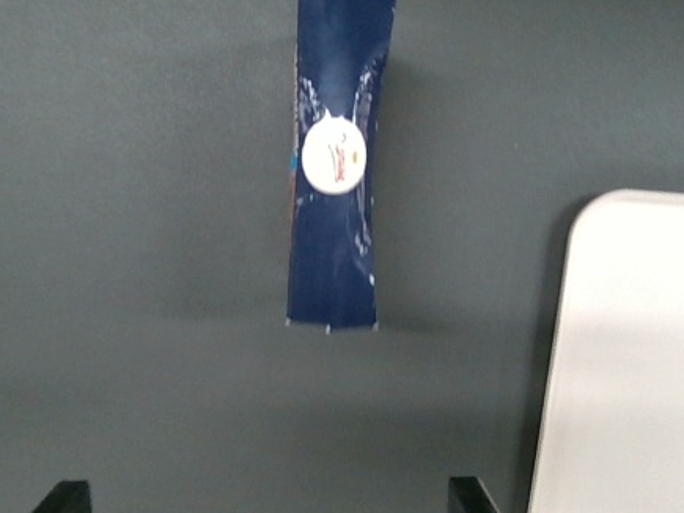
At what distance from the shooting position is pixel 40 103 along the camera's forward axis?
0.348 metres

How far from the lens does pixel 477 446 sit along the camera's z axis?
0.402 metres

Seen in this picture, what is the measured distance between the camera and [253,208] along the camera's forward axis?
0.366 m

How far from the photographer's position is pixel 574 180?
0.377 metres

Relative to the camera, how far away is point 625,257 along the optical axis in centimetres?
39.1

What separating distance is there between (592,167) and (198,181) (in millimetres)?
235

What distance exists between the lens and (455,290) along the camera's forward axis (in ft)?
1.269

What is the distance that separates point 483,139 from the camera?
37.0cm

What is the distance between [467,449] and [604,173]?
7.62 inches

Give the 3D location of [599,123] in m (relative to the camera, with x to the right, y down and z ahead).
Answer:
(0.152, -0.078, 0.371)

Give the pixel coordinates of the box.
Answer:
[340,153]

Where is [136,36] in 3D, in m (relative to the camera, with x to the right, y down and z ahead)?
(-0.117, -0.124, 0.343)

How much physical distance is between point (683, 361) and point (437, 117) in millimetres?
226

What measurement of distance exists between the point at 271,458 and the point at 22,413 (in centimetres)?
16.6

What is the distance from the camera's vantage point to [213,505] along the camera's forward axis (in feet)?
1.328
